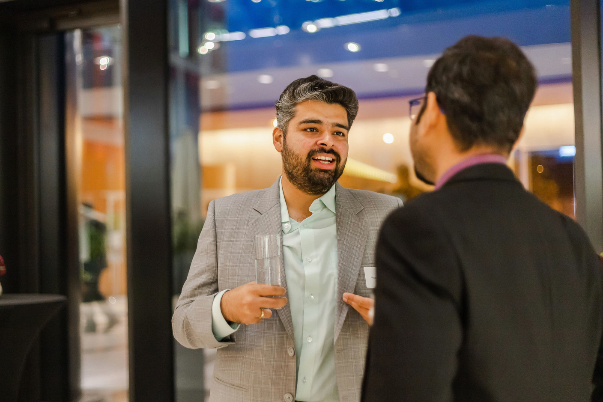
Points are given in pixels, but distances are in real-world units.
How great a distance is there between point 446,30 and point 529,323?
2.20 metres

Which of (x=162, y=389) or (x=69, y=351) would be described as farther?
(x=69, y=351)

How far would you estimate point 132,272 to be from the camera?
9.34 feet

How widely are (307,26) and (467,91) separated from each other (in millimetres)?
2207

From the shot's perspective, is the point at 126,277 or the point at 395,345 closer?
the point at 395,345

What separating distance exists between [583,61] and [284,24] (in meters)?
1.63

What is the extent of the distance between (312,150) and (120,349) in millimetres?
2540

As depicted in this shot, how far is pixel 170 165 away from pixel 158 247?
0.51 metres

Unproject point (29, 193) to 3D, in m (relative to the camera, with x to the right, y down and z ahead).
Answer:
(-1.87, -0.05, 3.34)

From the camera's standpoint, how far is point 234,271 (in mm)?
1670

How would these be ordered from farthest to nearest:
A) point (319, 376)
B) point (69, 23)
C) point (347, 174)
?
point (69, 23) > point (347, 174) > point (319, 376)

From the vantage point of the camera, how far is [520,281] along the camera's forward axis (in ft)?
2.80

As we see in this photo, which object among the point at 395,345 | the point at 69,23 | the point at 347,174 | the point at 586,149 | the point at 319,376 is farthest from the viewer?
the point at 69,23

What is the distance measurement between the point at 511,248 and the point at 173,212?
2.41m

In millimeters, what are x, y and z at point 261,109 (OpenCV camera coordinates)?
(-245, -552, 2939)

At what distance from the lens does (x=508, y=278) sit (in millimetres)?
847

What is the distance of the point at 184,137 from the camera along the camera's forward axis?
3027 millimetres

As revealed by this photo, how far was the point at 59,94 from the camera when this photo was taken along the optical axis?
3.42 meters

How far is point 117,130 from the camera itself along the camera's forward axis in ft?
11.5

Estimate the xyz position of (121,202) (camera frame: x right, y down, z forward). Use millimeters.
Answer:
(-1281, 9, 3465)

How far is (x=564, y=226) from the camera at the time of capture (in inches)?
37.6

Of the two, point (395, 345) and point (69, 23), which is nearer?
point (395, 345)

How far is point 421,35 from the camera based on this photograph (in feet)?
9.00
